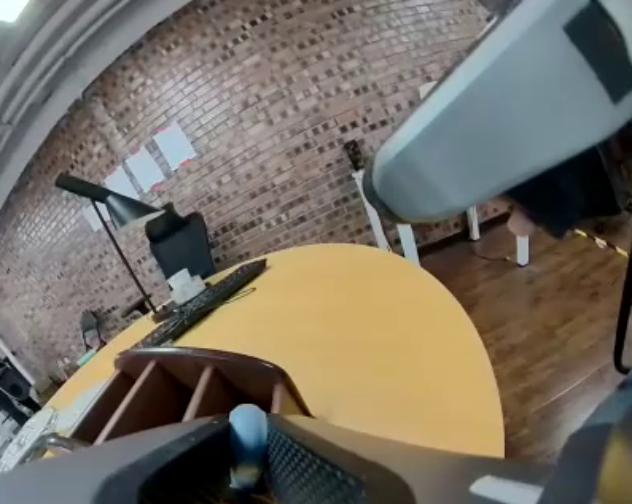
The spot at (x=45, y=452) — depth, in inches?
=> Roughly 6.2 in
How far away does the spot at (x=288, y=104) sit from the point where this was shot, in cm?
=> Roughly 153.8 cm
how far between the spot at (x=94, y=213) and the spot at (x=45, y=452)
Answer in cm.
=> Roughly 207.5 cm
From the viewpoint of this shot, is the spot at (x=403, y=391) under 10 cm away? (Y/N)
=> N
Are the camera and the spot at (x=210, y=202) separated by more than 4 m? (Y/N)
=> N
